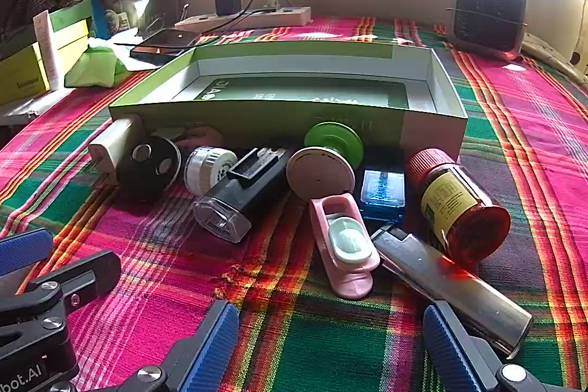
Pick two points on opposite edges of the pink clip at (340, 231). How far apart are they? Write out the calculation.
Actual span ≈ 4.6 cm
Opposite edges: (327, 196), (364, 296)
Apparent span = √((364 - 327)² + (296 - 196)²) = 107 px
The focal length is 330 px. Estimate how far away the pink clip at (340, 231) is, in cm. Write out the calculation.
Distance = focal length · actual span / apparent span = 330 · 4.6 / 107 = 14.2 cm
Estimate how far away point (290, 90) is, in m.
0.27
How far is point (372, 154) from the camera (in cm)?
18.5
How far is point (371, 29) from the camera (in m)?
0.48
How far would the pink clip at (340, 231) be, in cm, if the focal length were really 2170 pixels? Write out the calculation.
Distance = focal length · actual span / apparent span = 2170 · 4.6 / 107 = 93.3 cm
